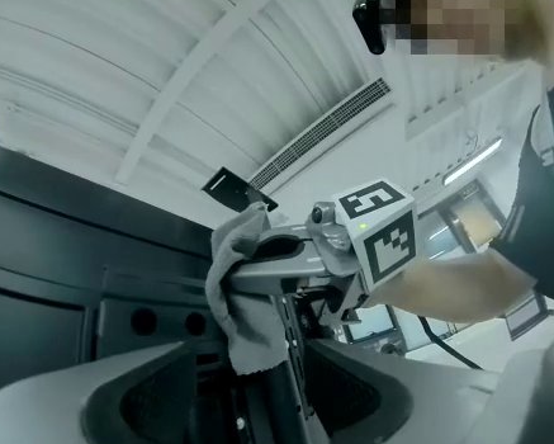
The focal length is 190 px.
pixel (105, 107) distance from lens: 97 cm
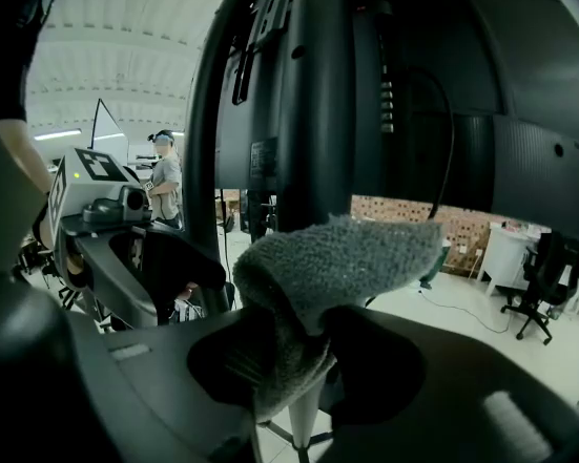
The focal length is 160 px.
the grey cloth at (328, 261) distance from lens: 9 cm
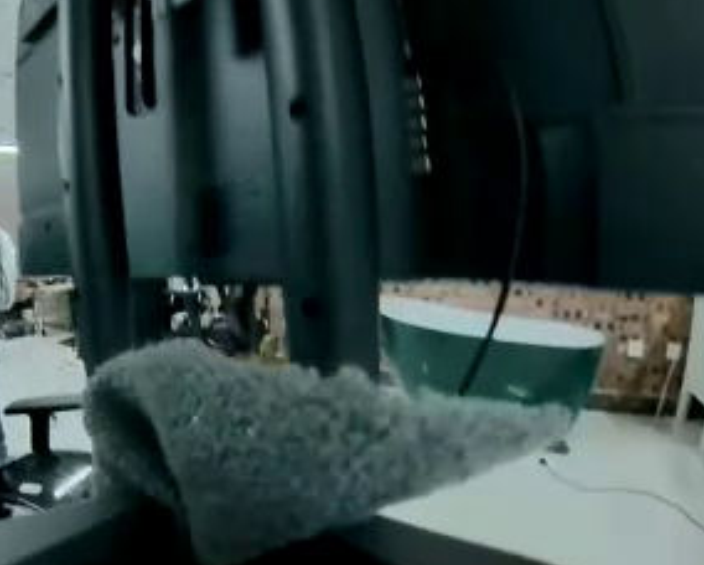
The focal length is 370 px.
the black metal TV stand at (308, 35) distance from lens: 16 cm
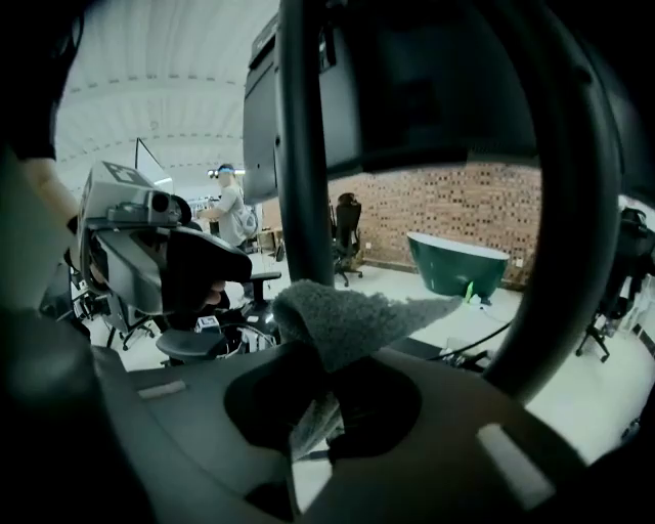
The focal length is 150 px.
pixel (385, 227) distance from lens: 253 cm
